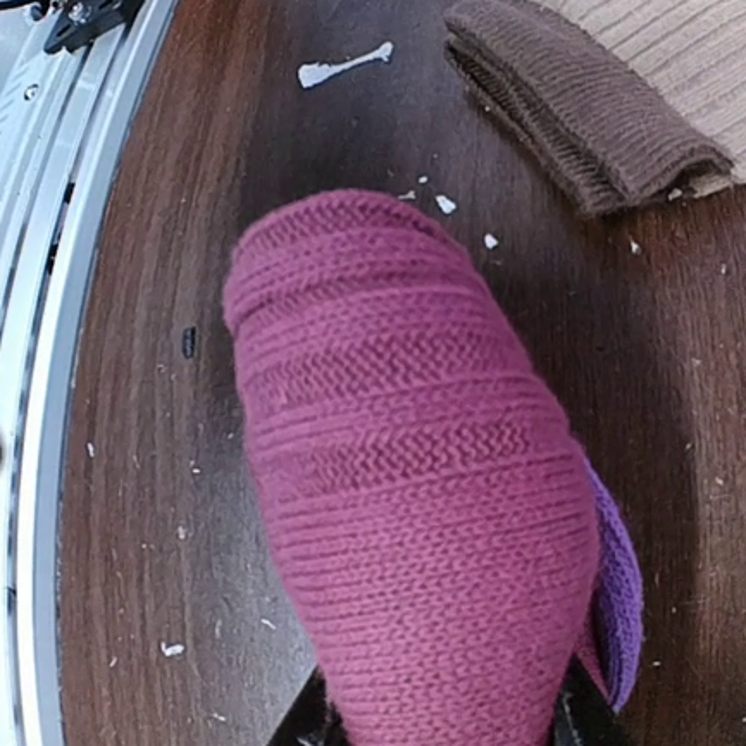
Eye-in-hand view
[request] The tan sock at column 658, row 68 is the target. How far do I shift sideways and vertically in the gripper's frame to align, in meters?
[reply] Right 0.042 metres; up 0.098 metres.
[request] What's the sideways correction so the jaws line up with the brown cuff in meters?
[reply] Right 0.029 metres.
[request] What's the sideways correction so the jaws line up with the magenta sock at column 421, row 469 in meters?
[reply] Left 0.004 metres.
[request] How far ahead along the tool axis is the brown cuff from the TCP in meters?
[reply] Around 0.041 metres.
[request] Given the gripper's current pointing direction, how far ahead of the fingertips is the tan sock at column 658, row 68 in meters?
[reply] Around 0.053 metres.
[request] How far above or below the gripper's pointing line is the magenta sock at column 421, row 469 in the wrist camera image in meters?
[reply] Up 0.052 metres.
